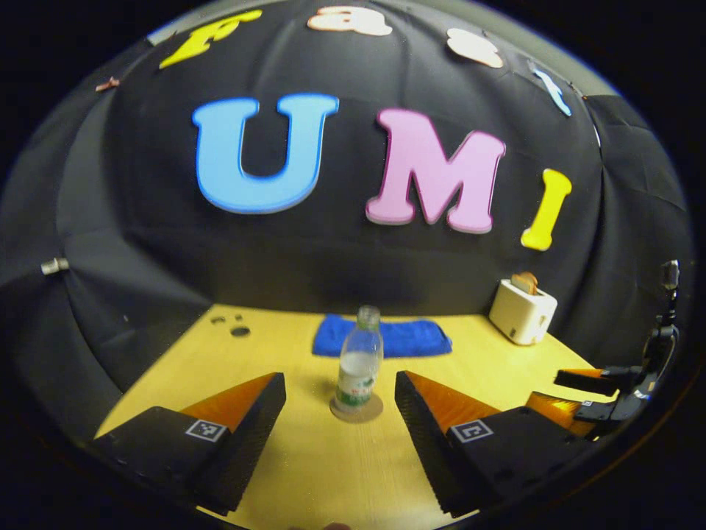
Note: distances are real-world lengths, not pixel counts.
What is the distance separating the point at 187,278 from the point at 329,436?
61.5 centimetres

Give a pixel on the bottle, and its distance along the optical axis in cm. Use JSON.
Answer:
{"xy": [359, 361], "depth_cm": 28.9}

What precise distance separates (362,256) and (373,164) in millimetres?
263

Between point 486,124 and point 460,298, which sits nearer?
point 486,124

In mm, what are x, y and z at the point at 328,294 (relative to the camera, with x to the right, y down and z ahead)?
(-68, 94, 647)

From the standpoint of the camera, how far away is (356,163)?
0.504 m

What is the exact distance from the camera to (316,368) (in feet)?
1.509

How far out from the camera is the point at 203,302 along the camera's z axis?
24.73 inches

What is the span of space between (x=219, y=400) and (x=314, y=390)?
1.178ft

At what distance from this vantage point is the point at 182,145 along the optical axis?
42.4 centimetres

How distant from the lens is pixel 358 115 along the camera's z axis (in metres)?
0.455

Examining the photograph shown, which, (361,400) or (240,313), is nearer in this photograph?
(361,400)

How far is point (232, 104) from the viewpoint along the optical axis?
1.303ft

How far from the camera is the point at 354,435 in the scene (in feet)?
0.958

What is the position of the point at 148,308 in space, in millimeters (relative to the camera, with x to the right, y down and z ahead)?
(-673, 160, 550)

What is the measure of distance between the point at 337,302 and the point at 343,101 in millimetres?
613

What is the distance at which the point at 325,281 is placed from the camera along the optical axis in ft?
2.062

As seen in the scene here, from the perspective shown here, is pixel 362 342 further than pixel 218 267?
No
